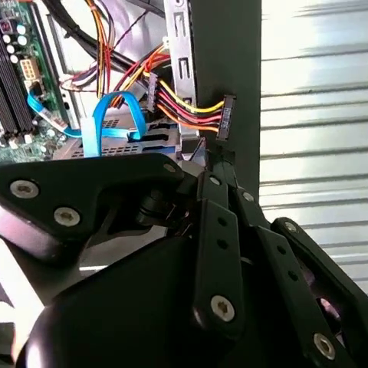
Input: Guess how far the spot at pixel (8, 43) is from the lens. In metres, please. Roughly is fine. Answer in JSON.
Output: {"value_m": 0.30}
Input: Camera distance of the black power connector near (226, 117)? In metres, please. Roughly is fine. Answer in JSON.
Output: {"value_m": 0.16}
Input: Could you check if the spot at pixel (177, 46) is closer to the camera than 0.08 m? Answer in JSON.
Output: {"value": false}
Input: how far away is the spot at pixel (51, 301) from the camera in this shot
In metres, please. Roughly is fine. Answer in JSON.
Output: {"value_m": 0.06}
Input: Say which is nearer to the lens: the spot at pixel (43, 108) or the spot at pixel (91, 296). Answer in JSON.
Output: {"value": "spot at pixel (91, 296)"}
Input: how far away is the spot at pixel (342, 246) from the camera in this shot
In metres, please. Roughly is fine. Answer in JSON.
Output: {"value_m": 0.46}
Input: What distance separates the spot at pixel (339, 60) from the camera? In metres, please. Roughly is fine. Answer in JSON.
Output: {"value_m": 0.33}
